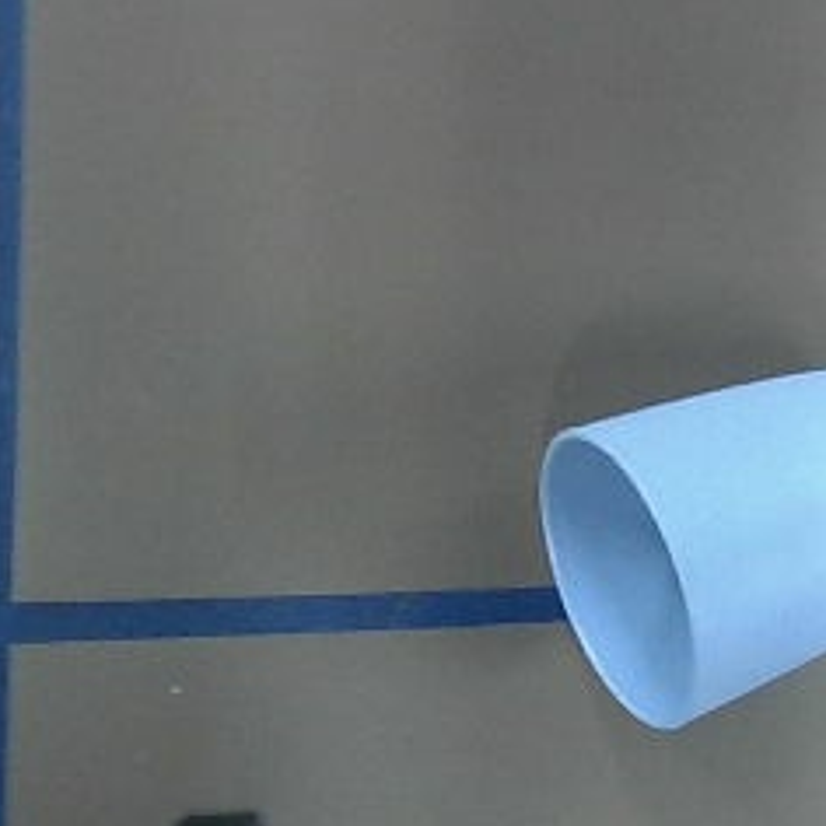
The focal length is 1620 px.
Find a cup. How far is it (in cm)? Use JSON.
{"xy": [736, 530], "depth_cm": 36.9}
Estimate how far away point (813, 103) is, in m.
0.471
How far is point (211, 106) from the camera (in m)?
0.398
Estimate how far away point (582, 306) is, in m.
0.443
